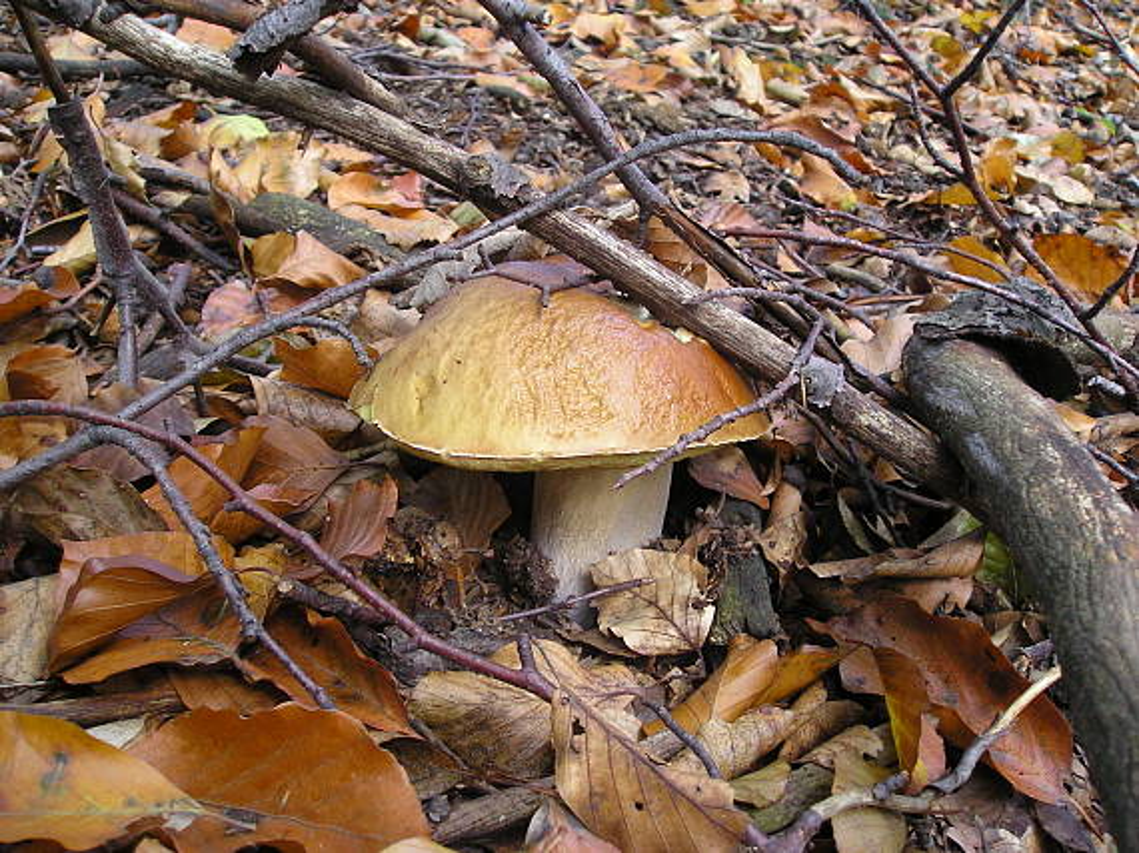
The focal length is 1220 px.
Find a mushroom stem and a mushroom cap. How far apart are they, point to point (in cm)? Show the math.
Mushroom stem: pixel (594, 520), depth: about 41.5 cm
Mushroom cap: pixel (546, 384), depth: about 36.1 cm
Gap in the image plane: about 4.7 cm
Depth gap = 41.5 - 36.1 = 5.4 cm
Straight-line distance = sqrt(gap in the image plane^2 + depth gap^2) = sqrt(4.7^2 + 5.4^2) = 7.2 cm
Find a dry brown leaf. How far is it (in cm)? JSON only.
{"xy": [958, 692], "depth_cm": 37.1}
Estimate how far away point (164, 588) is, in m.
0.339
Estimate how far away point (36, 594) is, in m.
0.348
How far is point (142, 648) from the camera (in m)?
0.338
